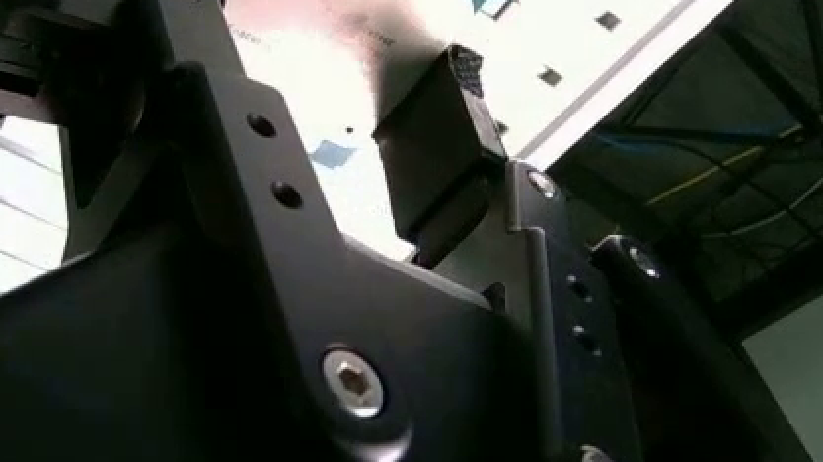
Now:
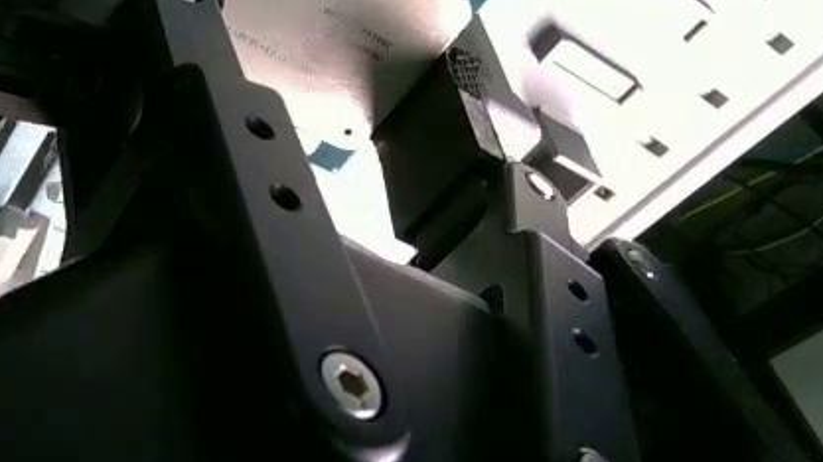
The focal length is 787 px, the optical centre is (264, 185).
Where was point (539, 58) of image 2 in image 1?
out of view
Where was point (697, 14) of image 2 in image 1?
out of view
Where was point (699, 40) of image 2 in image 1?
out of view
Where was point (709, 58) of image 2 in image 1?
out of view
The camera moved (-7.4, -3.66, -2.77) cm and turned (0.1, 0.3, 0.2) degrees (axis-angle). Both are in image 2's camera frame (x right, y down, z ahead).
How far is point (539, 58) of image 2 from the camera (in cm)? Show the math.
In image 1: out of view, so can't triangulate
Depth ≈ 38.4 cm
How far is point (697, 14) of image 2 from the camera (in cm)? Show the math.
In image 1: out of view, so can't triangulate
Depth ≈ 36.9 cm
